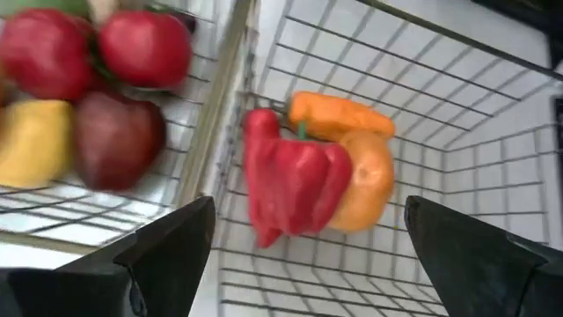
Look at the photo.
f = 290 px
the red pepper at pixel column 286, row 180 z-depth (m):
0.206
the orange fruit at pixel column 365, row 184 depth (m):
0.231
the carrot at pixel column 342, row 114 to the surface at column 418, row 224 depth separation (m):
0.172
depth of the surface at column 508, row 224 (m):
0.340
range delta the surface at column 507, row 225 minus the surface at column 173, row 289 (m):
0.263
